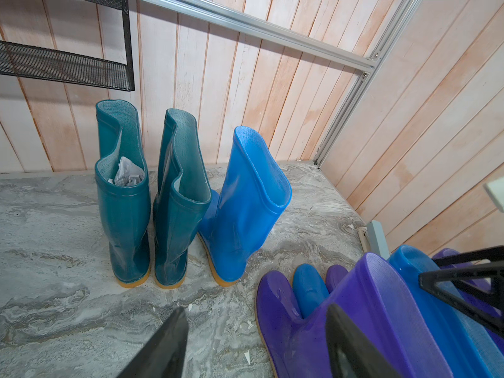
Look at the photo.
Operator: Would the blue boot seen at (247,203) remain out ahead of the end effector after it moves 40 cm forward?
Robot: No
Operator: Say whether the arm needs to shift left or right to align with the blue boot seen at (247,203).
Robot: Left
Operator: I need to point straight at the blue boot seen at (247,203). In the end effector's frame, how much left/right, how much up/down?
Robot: Left 1.3 cm / down 6.1 cm
